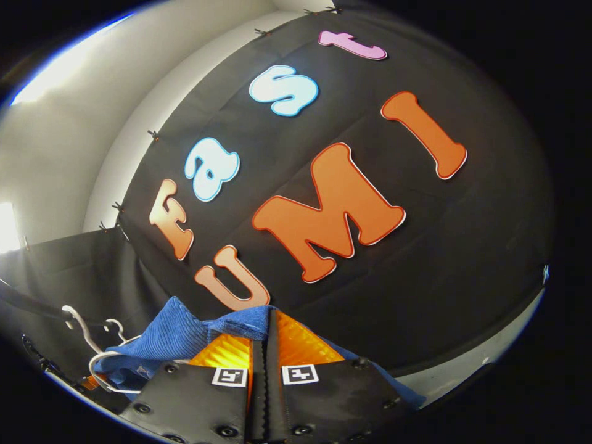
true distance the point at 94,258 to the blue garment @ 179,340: 124.3 centimetres.
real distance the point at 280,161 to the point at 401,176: 36.2 centimetres.
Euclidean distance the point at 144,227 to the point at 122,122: 210.8 centimetres.
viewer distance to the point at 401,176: 48.5 centimetres.
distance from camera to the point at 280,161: 57.8 centimetres.
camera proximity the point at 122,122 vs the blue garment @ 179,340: The blue garment @ 179,340.
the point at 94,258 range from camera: 67.5 centimetres.
